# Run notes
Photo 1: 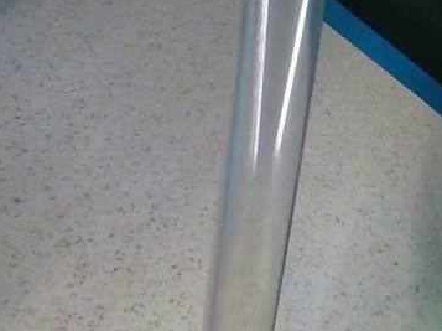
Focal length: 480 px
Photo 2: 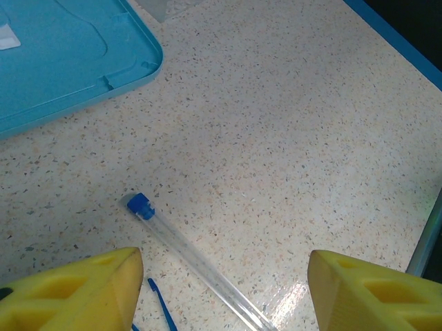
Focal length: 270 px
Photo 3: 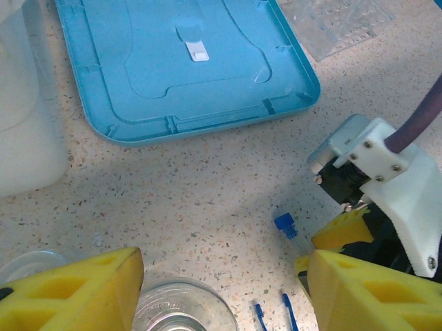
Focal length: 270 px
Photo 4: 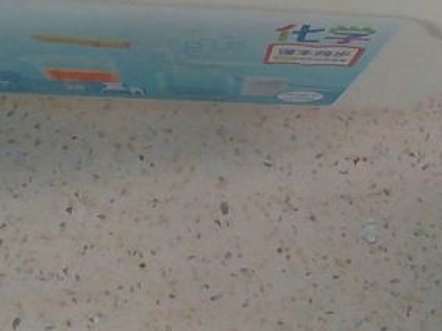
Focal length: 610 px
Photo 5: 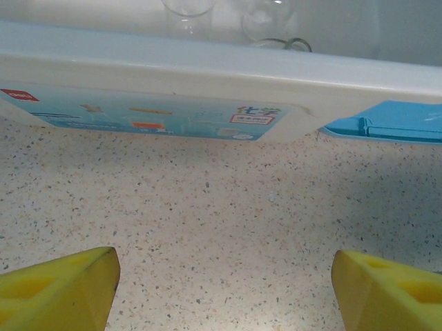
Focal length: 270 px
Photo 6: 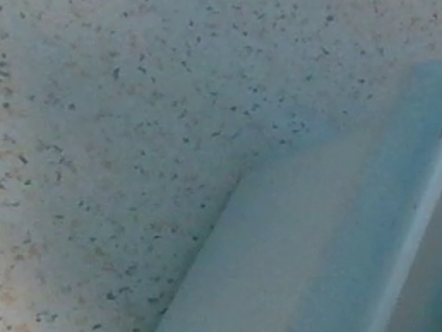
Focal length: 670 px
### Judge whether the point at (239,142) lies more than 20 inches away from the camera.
Nope

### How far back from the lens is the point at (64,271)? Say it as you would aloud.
Nine inches

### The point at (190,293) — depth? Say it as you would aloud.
Nine inches

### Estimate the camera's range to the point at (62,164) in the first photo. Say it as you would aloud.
Eleven inches

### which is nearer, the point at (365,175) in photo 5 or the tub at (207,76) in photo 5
The tub at (207,76) in photo 5

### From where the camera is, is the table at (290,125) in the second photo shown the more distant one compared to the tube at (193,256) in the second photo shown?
Yep

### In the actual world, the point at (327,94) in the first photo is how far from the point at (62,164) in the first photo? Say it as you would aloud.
Eleven inches

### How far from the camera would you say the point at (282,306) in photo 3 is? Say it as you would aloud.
Eight inches

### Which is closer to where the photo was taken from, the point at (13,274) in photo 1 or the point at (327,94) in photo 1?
The point at (13,274) in photo 1

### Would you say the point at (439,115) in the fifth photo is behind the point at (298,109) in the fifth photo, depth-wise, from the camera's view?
Yep

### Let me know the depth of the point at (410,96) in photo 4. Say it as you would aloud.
Nine inches

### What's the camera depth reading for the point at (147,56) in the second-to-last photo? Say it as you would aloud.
Four inches

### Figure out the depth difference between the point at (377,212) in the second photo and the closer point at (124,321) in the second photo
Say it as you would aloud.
Nine inches

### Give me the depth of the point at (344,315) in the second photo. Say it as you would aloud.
Three inches

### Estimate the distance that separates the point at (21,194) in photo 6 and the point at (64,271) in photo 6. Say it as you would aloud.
One inch

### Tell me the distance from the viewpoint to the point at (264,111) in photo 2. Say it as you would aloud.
Twelve inches

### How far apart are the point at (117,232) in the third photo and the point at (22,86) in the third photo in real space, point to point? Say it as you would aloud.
Five inches

